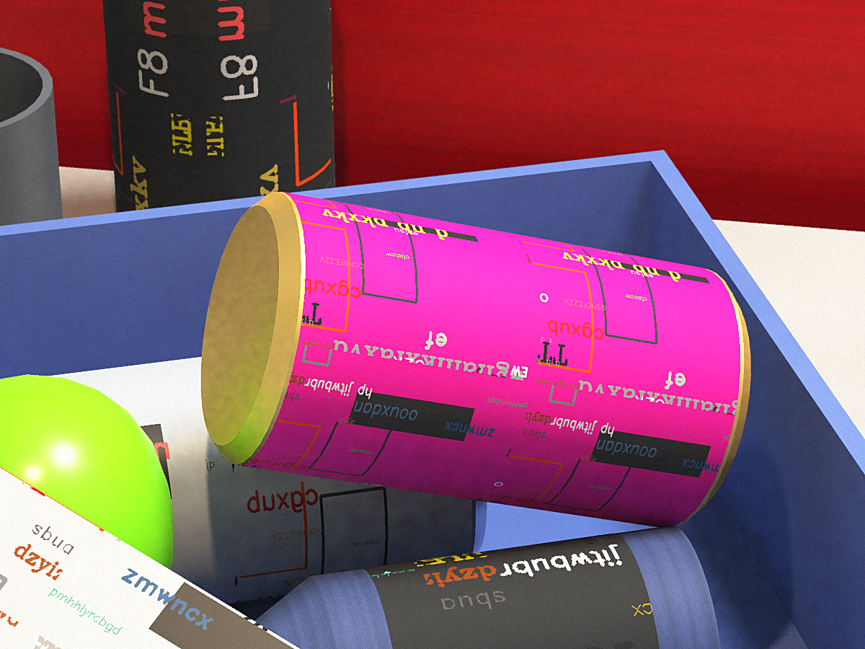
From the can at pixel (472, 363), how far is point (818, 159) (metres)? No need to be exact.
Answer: 0.35
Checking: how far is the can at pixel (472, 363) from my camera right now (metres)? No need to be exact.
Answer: 0.69
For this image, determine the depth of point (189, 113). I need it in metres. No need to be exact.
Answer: 0.93
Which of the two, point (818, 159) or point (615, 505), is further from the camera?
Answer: point (818, 159)
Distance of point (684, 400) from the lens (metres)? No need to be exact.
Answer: 0.71
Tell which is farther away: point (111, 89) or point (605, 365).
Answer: point (111, 89)
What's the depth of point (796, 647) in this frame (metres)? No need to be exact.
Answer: 0.78
